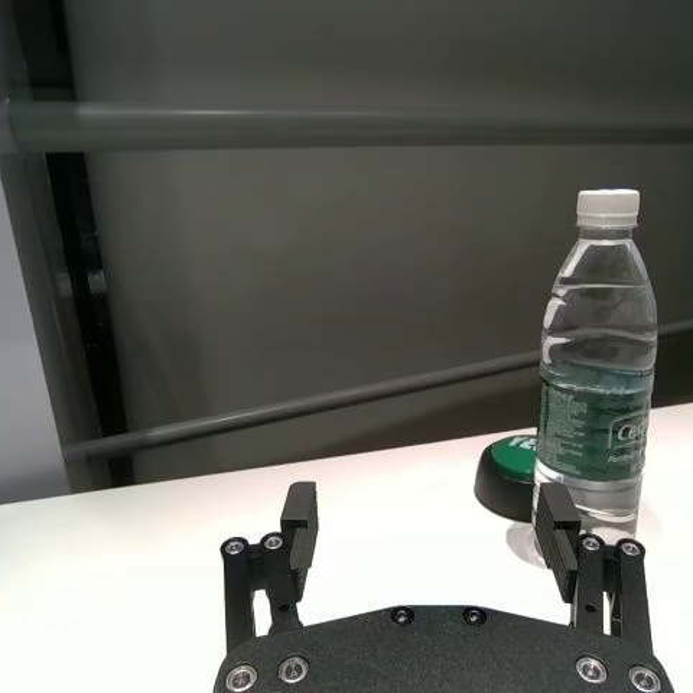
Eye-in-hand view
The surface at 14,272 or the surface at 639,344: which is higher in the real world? surface at 14,272
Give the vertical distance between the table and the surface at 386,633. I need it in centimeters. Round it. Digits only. 15
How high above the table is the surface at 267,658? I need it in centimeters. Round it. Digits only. 15
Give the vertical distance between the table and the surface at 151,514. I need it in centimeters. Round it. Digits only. 0
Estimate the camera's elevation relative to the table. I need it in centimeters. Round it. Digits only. 23
